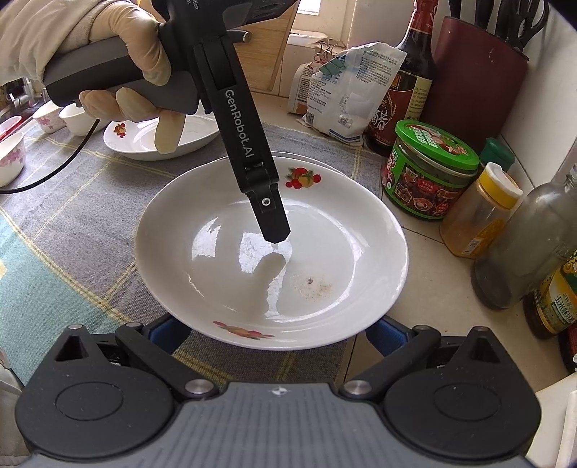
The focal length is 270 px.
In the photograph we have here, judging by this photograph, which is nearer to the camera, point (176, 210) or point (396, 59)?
point (176, 210)

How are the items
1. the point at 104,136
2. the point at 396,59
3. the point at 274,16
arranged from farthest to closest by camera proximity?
the point at 104,136 → the point at 396,59 → the point at 274,16

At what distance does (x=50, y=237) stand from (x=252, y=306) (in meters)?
0.243

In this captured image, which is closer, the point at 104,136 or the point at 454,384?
the point at 454,384

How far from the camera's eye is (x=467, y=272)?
0.229 m

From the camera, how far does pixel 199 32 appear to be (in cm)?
9.6

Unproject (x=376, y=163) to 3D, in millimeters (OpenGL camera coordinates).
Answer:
(126, 107, -320)

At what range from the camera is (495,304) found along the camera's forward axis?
0.192 metres

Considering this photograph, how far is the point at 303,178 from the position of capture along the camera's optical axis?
20.9 cm

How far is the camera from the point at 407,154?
9.33 inches

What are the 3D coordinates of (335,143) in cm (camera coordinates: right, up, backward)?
(7.7, 14.0, -34.1)

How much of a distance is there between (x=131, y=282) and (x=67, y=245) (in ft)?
0.318

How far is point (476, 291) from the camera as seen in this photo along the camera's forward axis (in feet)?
0.704

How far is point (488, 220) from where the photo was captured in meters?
0.197

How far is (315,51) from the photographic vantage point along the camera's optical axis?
1.092ft

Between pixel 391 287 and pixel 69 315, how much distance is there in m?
0.235

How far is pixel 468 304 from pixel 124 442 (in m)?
0.272

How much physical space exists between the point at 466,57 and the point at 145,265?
15.05 inches

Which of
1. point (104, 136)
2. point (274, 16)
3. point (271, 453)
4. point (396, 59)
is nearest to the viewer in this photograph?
point (271, 453)

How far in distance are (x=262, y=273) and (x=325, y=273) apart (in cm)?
3.7

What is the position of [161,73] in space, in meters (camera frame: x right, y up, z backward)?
(-0.070, 0.103, -0.125)

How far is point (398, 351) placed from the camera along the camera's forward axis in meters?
0.071

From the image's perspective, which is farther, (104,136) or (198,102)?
(104,136)
